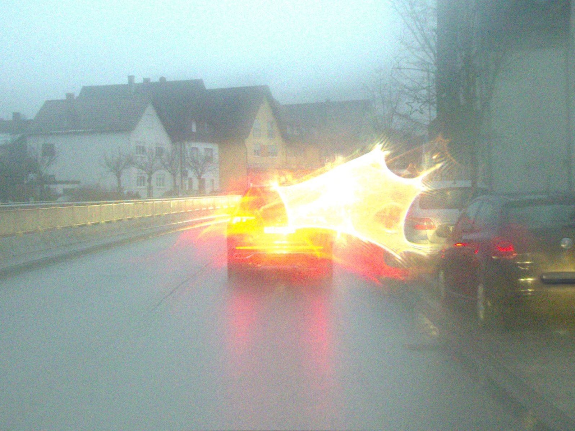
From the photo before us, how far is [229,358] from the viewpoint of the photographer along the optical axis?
1138 centimetres

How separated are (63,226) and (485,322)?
1809 cm

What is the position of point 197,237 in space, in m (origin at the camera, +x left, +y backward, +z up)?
(1.48, -20.16, -0.36)

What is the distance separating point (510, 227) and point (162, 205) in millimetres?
33830

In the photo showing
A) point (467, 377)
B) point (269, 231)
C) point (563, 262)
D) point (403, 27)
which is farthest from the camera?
point (269, 231)

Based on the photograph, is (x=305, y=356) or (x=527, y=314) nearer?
(x=305, y=356)

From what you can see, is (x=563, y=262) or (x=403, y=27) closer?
(x=563, y=262)

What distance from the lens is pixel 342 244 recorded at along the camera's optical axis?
20012 millimetres

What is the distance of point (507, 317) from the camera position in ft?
42.0

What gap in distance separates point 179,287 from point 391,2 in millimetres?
5388

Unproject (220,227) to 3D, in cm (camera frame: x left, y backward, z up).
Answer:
(109, -1998, -19)

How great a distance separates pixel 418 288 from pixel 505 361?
30.7 ft

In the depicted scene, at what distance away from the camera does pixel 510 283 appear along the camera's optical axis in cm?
1274

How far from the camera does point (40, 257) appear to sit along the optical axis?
24887 mm

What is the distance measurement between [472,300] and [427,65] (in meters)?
6.17

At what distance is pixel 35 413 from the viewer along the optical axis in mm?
8505

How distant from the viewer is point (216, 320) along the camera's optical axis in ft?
46.0

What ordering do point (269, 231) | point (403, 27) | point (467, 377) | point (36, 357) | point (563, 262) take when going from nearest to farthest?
point (467, 377) → point (36, 357) → point (563, 262) → point (403, 27) → point (269, 231)

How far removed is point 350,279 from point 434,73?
145 inches

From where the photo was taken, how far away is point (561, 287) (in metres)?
12.5

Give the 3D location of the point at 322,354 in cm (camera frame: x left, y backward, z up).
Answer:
(-33, -1169, -131)

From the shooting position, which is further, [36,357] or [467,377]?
[36,357]

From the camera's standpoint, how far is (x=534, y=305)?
12.6 metres
